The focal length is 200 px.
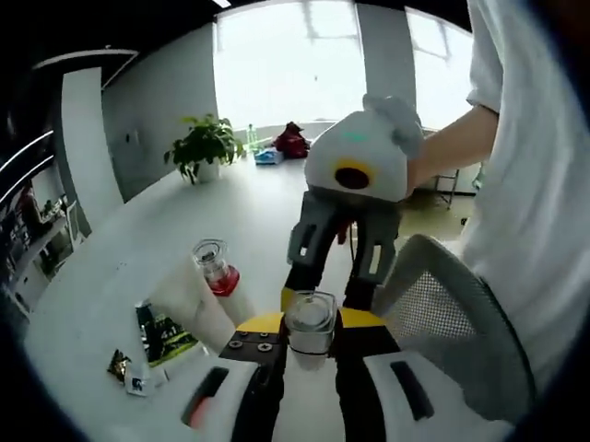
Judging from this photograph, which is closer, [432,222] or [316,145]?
[316,145]

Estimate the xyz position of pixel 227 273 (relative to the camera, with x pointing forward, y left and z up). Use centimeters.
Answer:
(19.1, 7.6, -5.6)

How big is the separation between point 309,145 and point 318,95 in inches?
50.27

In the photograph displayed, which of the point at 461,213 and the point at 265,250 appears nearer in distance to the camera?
the point at 265,250

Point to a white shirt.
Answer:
[535,184]

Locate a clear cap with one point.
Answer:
(310, 313)

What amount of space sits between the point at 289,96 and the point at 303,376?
2394mm

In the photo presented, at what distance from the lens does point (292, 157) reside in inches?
42.89

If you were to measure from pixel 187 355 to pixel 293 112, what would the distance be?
235.3 cm

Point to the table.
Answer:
[111, 276]

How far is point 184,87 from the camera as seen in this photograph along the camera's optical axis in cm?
177.7

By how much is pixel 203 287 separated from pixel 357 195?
0.154 meters

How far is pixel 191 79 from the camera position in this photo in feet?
5.656

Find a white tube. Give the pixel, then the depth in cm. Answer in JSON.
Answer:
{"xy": [192, 304], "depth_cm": 13.4}

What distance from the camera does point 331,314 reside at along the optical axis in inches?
3.89

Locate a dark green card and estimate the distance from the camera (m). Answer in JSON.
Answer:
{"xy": [166, 333], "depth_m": 0.236}

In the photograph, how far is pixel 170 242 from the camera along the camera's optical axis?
472 millimetres

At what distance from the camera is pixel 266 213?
571 millimetres

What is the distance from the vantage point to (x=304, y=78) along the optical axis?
5.893 ft

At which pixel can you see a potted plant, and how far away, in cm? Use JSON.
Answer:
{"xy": [205, 145], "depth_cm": 75.9}

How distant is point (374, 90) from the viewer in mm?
1730

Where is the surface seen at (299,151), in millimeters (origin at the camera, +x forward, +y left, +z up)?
(1074, -1, 400)

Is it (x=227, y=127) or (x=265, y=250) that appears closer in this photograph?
(x=265, y=250)
